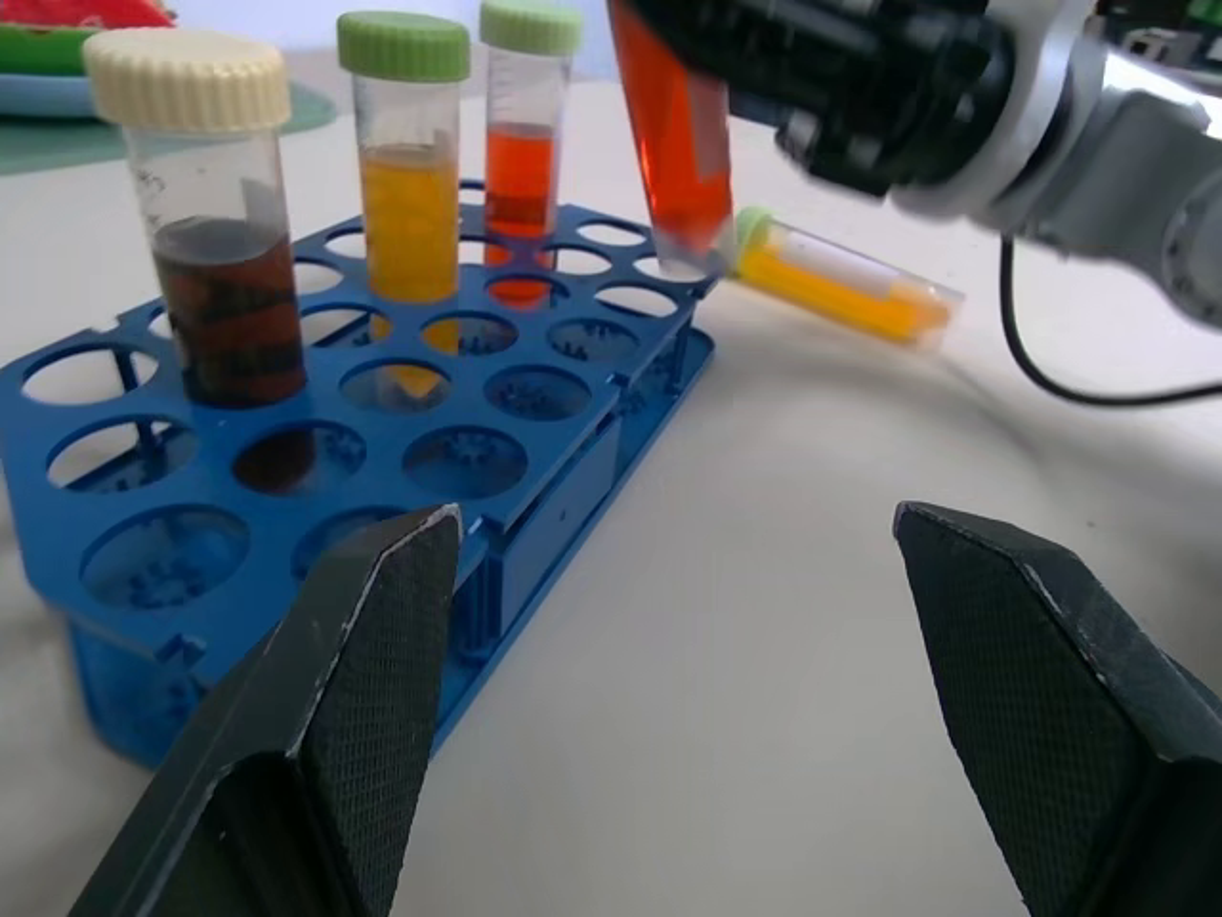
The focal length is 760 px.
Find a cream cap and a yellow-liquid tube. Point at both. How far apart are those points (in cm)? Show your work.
Cream cap: pixel (189, 83), depth ≈ 13.3 cm
Yellow-liquid tube: pixel (852, 283), depth ≈ 36.0 cm
Gap across the image ≈ 19.1 cm
Depth gap = 36.0 - 13.3 = 22.7 cm
Total distance = √(gap across the image² + depth gap²) = √(19.1² + 22.7²) = 29.7 cm
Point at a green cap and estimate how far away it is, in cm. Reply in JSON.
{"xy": [403, 48], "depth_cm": 18.8}
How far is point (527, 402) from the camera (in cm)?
20.5
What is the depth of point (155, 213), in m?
0.150
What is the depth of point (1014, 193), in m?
0.233
